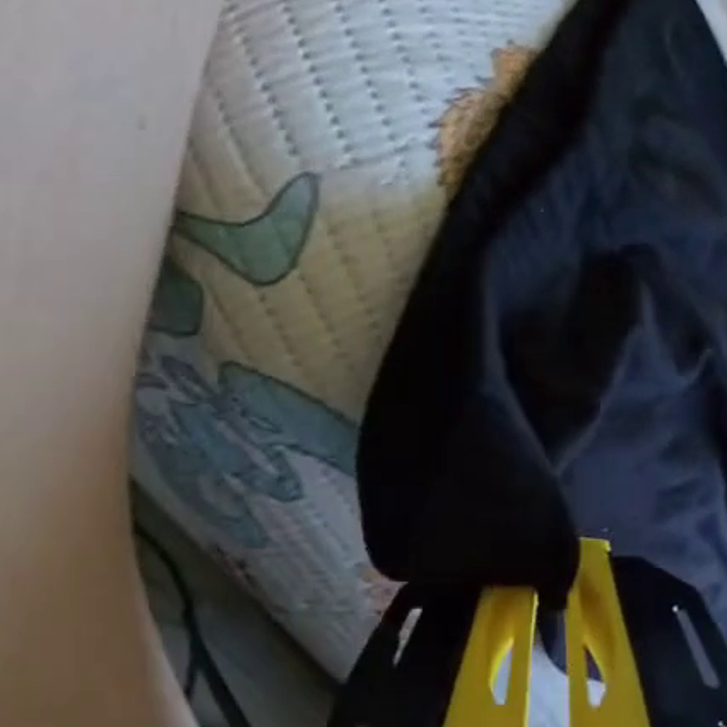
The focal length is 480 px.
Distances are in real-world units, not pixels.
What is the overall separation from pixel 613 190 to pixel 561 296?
63 millimetres

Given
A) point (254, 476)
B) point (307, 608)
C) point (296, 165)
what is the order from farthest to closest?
point (307, 608) → point (254, 476) → point (296, 165)

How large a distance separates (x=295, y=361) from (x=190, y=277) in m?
0.045

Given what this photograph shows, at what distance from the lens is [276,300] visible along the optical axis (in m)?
0.158

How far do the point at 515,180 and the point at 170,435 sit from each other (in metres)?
0.164

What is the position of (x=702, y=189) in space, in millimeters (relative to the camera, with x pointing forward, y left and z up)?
(244, -188, 123)

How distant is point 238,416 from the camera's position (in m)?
0.178

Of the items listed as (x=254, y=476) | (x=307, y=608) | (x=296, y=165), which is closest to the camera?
(x=296, y=165)

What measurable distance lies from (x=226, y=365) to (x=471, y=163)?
0.341ft

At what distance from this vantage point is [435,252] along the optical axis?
160 millimetres

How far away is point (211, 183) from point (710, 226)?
27.6 cm

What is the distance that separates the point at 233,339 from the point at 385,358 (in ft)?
0.166

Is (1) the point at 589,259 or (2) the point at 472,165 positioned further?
(1) the point at 589,259

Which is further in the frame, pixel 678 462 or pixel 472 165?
pixel 678 462

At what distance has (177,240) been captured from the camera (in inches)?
6.20

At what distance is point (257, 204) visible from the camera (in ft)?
0.491

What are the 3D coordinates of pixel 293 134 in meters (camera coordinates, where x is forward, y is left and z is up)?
(0.143, 0.025, 0.068)

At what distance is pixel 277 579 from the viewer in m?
0.226

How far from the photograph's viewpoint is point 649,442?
22.8 cm

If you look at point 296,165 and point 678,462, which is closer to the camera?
point 296,165

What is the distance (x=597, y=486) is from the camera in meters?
0.212

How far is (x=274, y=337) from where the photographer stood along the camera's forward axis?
16.2cm

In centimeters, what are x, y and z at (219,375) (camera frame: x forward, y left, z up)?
(17.3, 5.0, -0.2)
